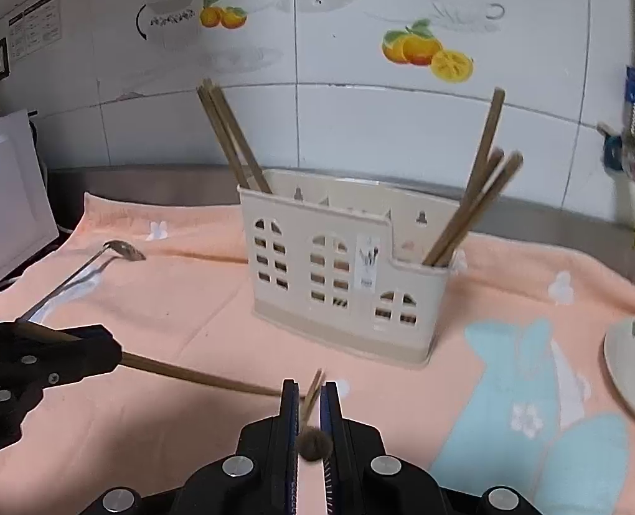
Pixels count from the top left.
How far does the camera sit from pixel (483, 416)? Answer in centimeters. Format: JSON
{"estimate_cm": 28.6}
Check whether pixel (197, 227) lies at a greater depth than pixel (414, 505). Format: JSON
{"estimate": true}
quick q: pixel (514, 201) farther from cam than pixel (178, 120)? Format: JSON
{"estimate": false}
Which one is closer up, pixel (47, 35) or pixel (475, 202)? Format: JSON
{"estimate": "pixel (475, 202)"}
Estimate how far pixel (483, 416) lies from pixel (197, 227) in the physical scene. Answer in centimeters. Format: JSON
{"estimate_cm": 42.2}
